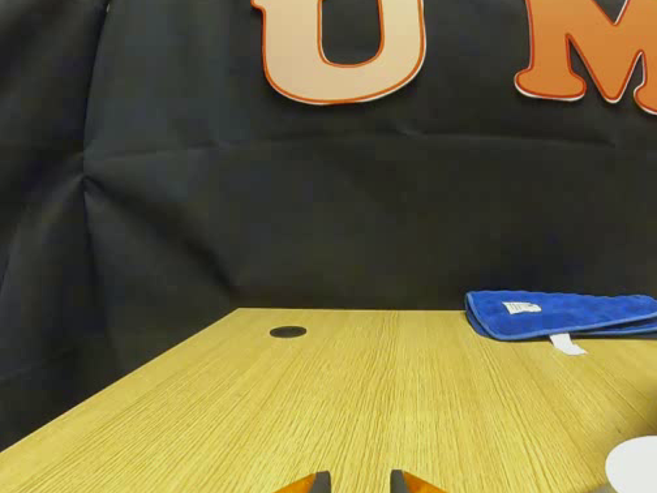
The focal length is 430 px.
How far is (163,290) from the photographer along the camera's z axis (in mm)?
714

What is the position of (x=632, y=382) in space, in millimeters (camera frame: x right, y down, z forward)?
(343, 161, 354)

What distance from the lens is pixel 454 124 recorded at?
62.6cm

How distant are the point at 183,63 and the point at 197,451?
703 mm

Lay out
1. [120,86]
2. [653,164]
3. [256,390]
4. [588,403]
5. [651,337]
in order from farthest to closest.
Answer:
1. [120,86]
2. [653,164]
3. [651,337]
4. [256,390]
5. [588,403]

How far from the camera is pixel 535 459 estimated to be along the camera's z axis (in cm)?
24.9

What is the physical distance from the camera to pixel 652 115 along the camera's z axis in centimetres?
51.6

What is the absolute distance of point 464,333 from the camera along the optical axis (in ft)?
1.935

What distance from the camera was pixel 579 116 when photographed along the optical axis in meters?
0.564

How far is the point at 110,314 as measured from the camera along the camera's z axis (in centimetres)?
68.8

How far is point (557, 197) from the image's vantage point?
1.982 ft

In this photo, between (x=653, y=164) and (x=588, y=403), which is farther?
(x=653, y=164)

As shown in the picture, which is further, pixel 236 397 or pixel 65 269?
pixel 65 269

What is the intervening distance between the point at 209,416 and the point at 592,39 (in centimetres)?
82.4

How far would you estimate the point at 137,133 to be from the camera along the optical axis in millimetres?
664

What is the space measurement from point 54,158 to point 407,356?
651 millimetres

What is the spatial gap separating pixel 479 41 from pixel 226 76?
0.435 metres

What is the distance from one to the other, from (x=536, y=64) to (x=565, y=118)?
0.367ft

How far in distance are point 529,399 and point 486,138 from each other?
45.7 centimetres

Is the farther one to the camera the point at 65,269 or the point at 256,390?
the point at 65,269

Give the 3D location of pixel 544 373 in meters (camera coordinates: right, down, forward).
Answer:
(0.252, 0.161, 0.417)

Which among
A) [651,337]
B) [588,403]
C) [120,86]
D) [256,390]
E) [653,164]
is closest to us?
[588,403]

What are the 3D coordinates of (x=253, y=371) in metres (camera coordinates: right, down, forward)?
(-0.091, 0.164, 0.466)
